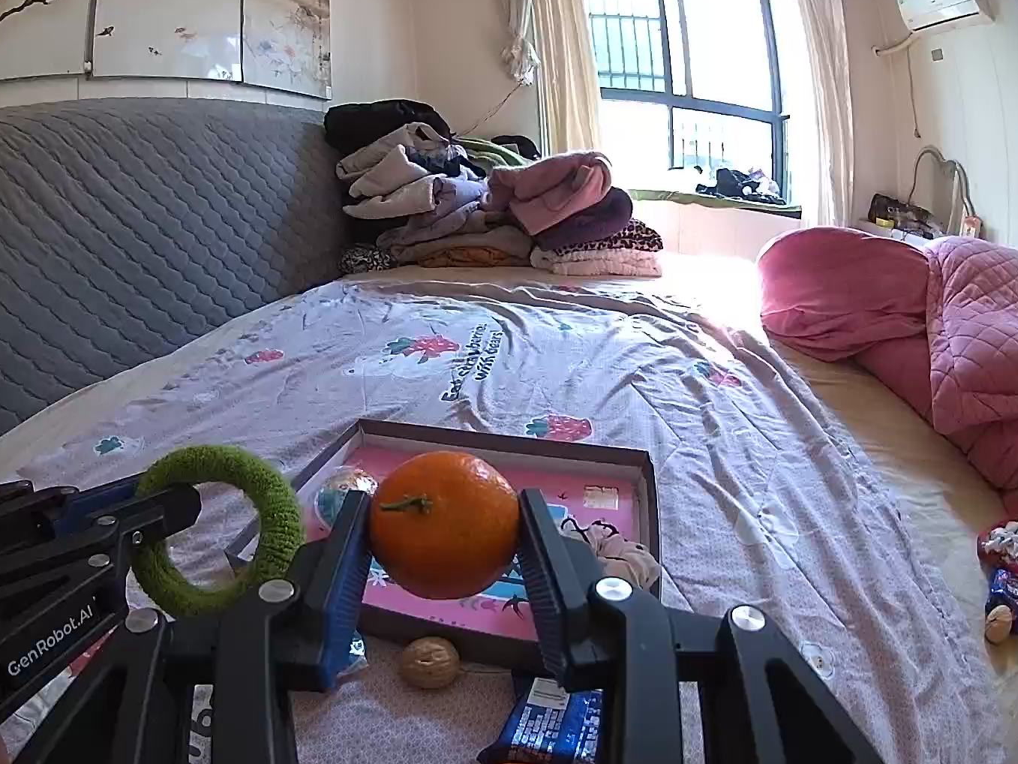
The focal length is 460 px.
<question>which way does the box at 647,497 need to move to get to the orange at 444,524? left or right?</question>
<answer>Left.</answer>
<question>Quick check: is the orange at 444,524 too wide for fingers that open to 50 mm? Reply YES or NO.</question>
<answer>NO.</answer>
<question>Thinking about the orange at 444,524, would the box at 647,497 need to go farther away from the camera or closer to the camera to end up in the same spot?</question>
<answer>Closer.</answer>
